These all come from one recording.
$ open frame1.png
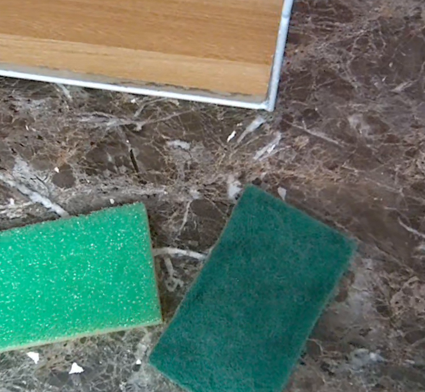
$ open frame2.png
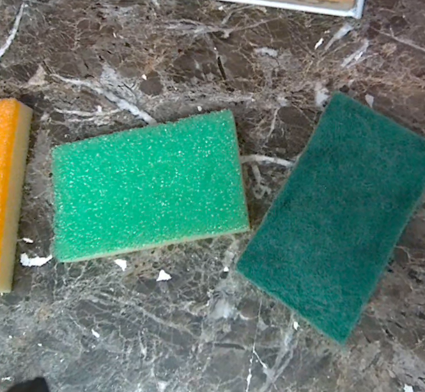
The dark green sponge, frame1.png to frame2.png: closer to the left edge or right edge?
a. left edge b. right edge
b.
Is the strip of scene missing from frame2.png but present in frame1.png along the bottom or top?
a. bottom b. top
b.
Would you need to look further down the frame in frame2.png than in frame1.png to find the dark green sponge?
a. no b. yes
a.
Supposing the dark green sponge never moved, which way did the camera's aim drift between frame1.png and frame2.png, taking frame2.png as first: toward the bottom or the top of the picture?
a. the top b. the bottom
a.
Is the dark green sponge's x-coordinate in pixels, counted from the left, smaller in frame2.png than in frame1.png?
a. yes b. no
b.
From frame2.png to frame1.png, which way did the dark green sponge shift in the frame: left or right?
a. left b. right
a.
